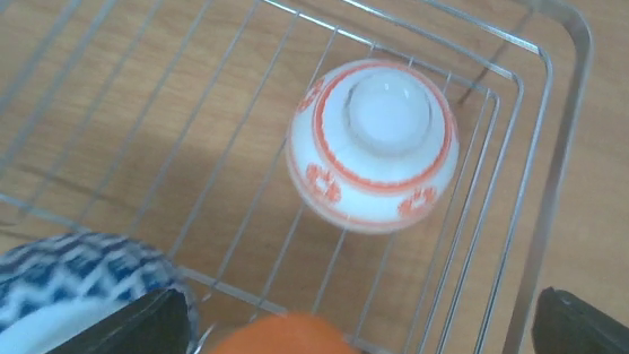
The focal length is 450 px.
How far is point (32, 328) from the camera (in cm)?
16.6
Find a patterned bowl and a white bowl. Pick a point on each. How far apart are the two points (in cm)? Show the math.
Patterned bowl: pixel (63, 282), depth: about 17.8 cm
White bowl: pixel (373, 140), depth: about 24.2 cm
Difference across the image: about 14.1 cm
Depth difference = 24.2 - 17.8 = 6.4 cm
Total distance = sqrt(difference across the image^2 + depth difference^2) = sqrt(14.1^2 + 6.4^2) = 15.5 cm
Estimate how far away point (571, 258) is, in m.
0.325
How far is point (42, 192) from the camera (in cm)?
29.1
